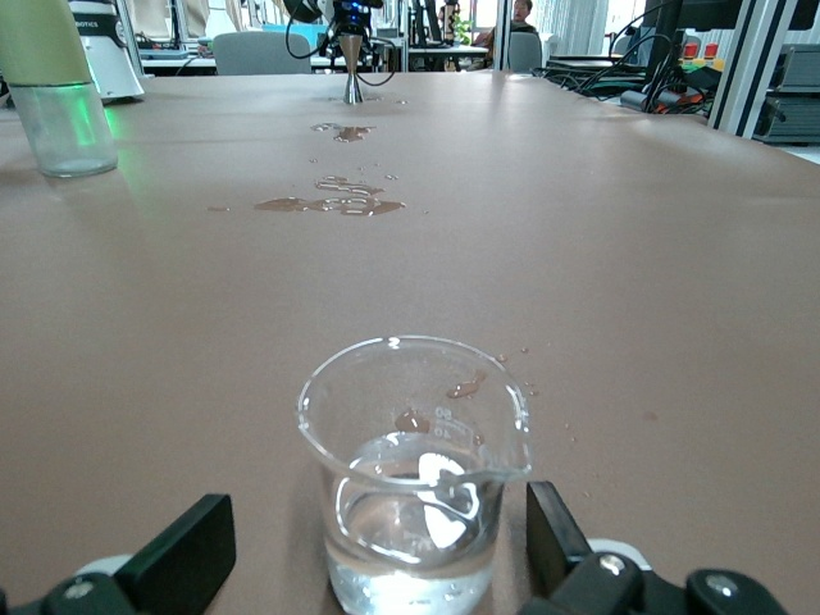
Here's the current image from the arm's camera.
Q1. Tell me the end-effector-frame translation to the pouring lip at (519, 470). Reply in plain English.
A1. Along the gripper's own axes, the pouring lip at (519, 470) is offset from the fingertips by 1.9 in to the right, 0.1 in up and 0.4 in forward.

